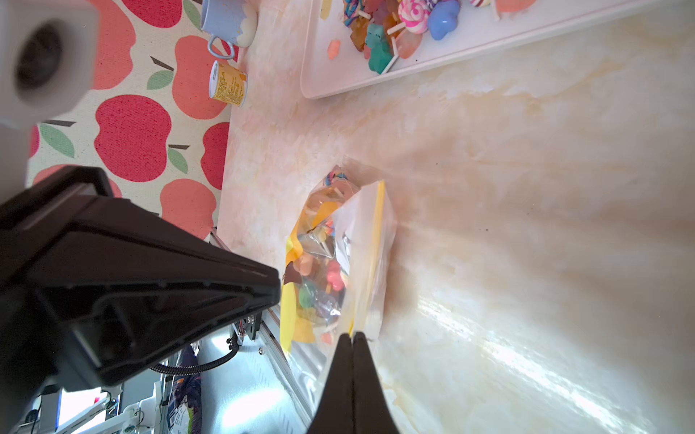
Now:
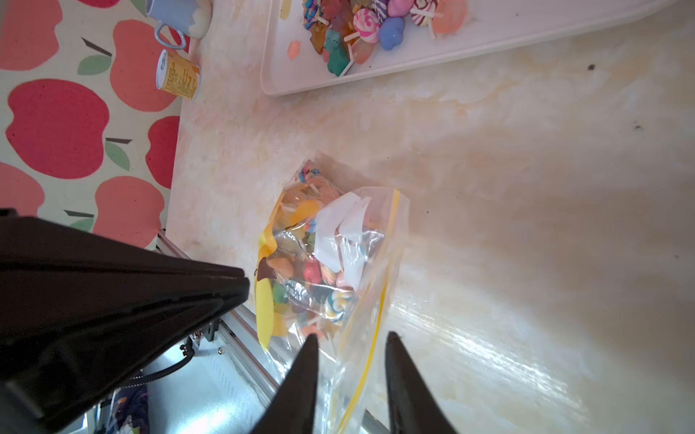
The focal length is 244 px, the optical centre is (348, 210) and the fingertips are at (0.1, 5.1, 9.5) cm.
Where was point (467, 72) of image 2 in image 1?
[543, 57]
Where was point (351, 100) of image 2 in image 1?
[394, 99]
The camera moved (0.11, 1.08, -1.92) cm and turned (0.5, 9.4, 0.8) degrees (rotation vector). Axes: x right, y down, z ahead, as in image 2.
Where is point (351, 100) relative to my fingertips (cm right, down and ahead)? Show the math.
In image 1: (394, 99)
Lens distortion: small
Without the rotation = (394, 99) rotated by (-0.5, -9.4, -0.8) degrees = (352, 103)
Disparity in y = 103 - 100 = 3 px, too small to triangulate
Depth: about 24.6 cm
Right of the camera: about 0.2 cm
Down from the camera: about -10.3 cm
Offset = (right, down, depth) - fingertips = (0.2, -10.3, 24.6) - (0.1, 5.1, 9.5) = (0.1, -15.4, 15.1) cm
Between the fingers? no
